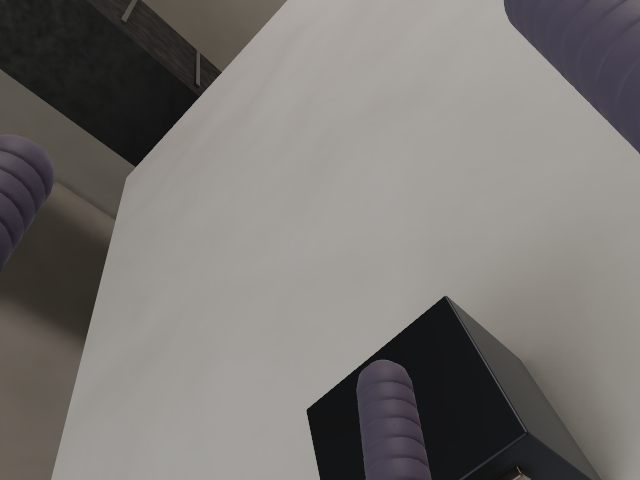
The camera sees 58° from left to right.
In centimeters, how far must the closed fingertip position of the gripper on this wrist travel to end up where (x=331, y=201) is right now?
73.6

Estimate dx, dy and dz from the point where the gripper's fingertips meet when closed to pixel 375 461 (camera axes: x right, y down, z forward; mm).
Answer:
(16, 67, 6)

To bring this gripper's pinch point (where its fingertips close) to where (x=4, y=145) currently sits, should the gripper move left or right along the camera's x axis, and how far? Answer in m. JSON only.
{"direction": "left", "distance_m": 0.063}

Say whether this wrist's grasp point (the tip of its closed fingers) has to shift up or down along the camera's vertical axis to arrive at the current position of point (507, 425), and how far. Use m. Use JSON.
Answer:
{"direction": "down", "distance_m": 0.118}

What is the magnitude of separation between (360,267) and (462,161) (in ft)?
0.593

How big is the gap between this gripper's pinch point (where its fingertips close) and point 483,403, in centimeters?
25.9

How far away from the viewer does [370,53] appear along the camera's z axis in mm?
1102

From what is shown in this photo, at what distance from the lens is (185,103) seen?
2.233m

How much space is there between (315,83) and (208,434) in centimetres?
77.0

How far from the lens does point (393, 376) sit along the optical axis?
0.166 meters

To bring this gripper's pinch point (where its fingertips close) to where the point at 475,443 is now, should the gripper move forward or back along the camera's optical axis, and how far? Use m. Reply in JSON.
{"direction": "forward", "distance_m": 0.199}

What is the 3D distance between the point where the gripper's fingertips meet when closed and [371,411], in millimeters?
63

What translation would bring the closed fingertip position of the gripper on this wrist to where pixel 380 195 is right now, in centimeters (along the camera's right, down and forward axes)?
(8.5, -5.1, 64.5)

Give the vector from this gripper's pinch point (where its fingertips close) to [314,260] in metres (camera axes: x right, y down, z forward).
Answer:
(-0.006, 0.039, 0.671)

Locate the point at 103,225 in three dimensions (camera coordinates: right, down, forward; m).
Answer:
(-1.403, -0.094, 3.703)

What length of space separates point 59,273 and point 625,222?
3.056 meters

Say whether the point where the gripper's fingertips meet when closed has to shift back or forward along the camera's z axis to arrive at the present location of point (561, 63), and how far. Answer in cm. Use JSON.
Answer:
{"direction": "back", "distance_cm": 5.6}

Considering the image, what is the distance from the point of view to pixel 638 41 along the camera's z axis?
0.218 feet

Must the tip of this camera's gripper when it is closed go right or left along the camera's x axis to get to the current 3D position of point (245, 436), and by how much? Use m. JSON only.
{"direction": "left", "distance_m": 0.088}

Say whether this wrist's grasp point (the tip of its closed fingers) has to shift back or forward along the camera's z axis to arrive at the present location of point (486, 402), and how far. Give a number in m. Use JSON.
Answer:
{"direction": "forward", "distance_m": 0.210}
